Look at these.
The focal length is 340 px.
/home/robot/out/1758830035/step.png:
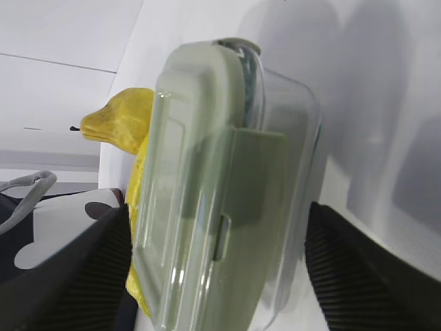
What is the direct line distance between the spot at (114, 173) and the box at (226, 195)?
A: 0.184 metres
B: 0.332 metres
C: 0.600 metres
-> C
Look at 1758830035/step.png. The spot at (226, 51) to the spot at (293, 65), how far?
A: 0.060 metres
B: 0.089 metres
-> A
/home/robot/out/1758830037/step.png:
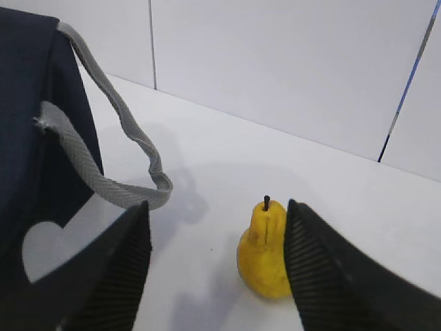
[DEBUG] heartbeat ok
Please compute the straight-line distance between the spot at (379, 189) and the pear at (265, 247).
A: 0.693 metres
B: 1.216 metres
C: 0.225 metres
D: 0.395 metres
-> C
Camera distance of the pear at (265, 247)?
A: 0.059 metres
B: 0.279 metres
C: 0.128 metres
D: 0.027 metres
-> B
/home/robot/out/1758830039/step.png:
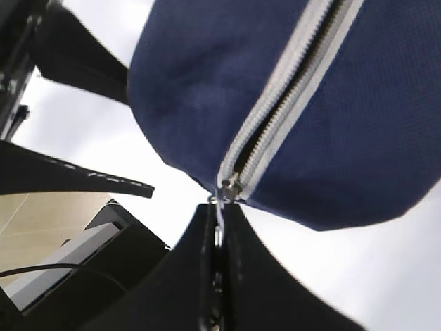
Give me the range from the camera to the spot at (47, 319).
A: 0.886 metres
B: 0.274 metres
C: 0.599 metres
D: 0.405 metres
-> C
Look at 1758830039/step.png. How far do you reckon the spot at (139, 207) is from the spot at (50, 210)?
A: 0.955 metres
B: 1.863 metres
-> A
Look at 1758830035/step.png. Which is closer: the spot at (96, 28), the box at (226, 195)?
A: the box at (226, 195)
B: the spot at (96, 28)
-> A
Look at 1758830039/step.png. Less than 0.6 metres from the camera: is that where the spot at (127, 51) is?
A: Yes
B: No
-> A
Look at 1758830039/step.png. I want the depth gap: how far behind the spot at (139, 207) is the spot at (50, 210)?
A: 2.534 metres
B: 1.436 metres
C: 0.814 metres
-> C
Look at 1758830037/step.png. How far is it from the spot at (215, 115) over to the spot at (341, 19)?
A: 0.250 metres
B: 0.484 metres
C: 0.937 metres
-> A
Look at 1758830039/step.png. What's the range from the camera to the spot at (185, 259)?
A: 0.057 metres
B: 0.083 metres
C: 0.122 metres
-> B
